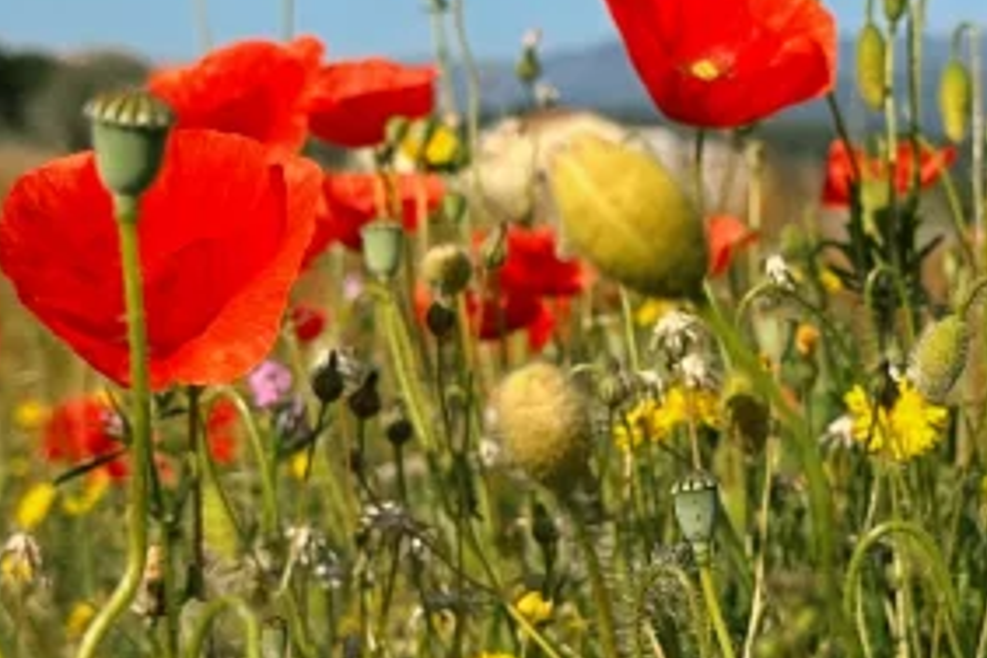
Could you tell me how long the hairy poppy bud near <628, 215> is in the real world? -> Around 1 inch, longest side.
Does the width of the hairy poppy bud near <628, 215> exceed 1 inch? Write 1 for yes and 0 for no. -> 0
